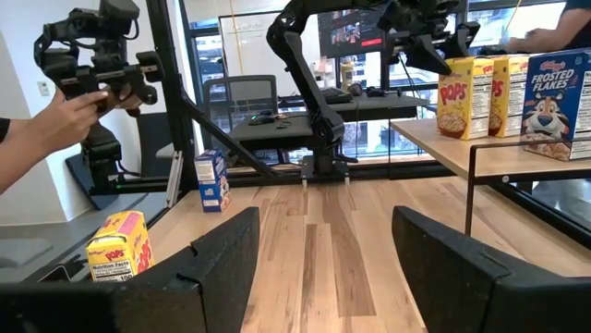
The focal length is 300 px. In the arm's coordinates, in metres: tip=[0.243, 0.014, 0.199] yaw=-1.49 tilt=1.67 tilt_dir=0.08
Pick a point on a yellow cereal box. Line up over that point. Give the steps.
Yellow cereal box: at (120, 254)
Going straight down, the gripper lands: below the image
Error right in the image ~ -0.206 m
Error up in the image ~ 0.173 m
Image right, in the arm's axes = (cos(yaw), sin(yaw)) = (cos(-1.49), sin(-1.49)) = (0.081, -0.997)
Image up, in the arm's axes = (-sin(yaw), cos(yaw)) = (0.997, 0.081)
Move = error right * image right + error up * image up = -0.206 * (0.081, -0.997) + 0.173 * (0.997, 0.081) = (0.156, 0.219) m
Goal = tip + move = (0.243, 0.014) + (0.156, 0.219) = (0.399, 0.233) m
Length of the move = sqrt(0.156**2 + 0.219**2) = 0.269 m
Lined up already (within 0.02 m)? 0.269 >= 0.02, so no
